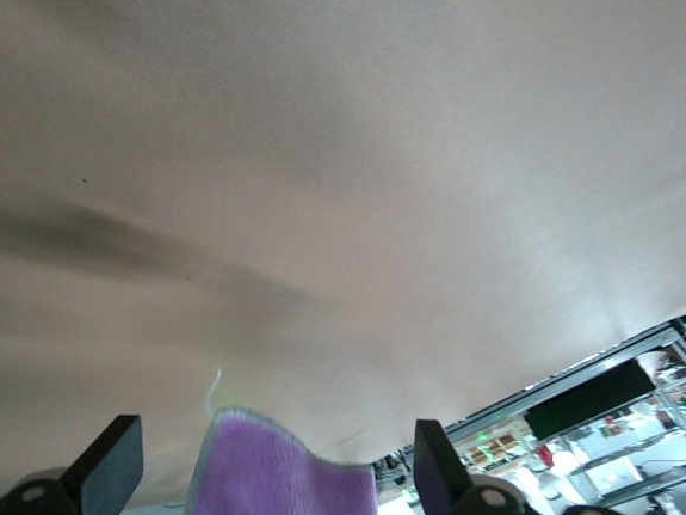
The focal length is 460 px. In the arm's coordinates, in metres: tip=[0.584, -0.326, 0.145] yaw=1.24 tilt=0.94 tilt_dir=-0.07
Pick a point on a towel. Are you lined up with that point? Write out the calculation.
Towel: pixel (263, 494)
Where the gripper would land if lowered straight down: (187, 165)
Error right in the image: about -0.013 m (measured in the arm's xy plane; from this camera angle, the point appears right of the landing spot)
Error up in the image: about -0.079 m
Image right, in the arm's axes = (cos(yaw), sin(yaw)) = (cos(1.24), sin(1.24)) = (0.325, 0.946)
Image up, in the arm's axes = (-sin(yaw), cos(yaw)) = (-0.946, 0.325)
Move = error right * image right + error up * image up = -0.013 * (0.325, 0.946) + (-0.079) * (-0.946, 0.325) = (0.071, -0.038) m
Goal = tip + move = (0.584, -0.326) + (0.071, -0.038) = (0.655, -0.364) m
Distance to move = sqrt(0.071^2 + (-0.038)^2) = 0.081 m
Lined up (within 0.02 m)? 0.081 >= 0.02, so no
